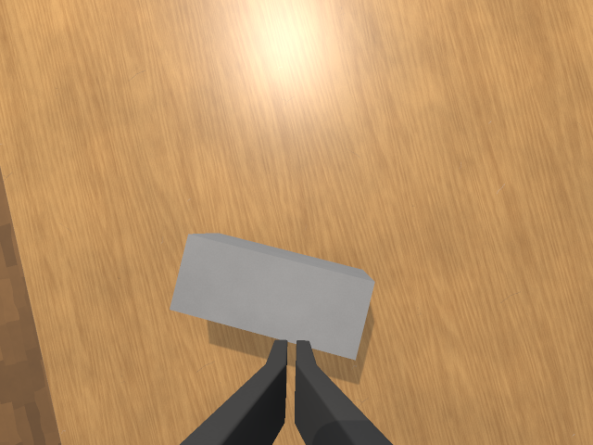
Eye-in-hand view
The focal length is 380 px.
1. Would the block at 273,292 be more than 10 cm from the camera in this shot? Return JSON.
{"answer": true}
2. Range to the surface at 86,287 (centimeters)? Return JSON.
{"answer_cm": 30}
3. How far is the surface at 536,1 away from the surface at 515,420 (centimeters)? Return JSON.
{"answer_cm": 31}
